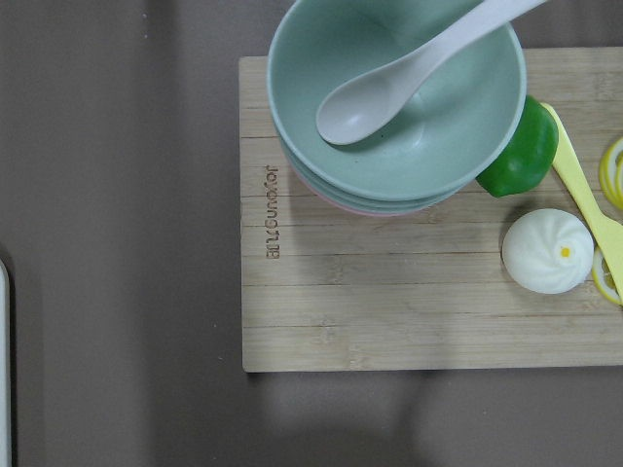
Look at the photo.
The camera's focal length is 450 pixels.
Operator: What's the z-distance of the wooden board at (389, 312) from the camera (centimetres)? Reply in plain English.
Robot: It's 33.6 cm away.
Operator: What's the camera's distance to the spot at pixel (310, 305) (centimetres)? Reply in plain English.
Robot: It's roughly 33.7 cm from the lens.
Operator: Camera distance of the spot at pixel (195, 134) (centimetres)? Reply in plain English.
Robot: I'd estimate 35.2 cm.
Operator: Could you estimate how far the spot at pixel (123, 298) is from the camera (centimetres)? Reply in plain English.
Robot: Roughly 34.8 cm.
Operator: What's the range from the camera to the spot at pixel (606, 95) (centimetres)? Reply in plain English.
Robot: 33.9 cm, roughly.
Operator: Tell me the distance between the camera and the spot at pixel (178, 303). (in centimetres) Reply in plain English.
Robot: Maybe 34.6 cm.
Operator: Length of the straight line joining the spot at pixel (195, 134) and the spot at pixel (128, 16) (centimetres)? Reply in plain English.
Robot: Best guess: 11.1 cm.
